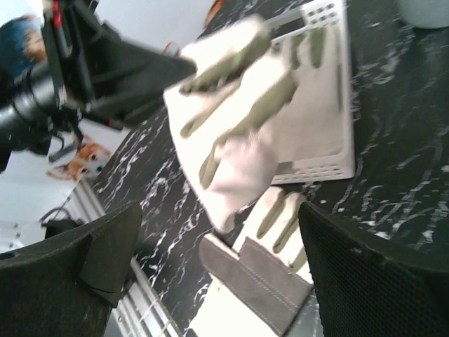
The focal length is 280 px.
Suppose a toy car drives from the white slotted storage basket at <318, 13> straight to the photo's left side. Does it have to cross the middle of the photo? Yes
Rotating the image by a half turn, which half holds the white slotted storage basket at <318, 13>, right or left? Left
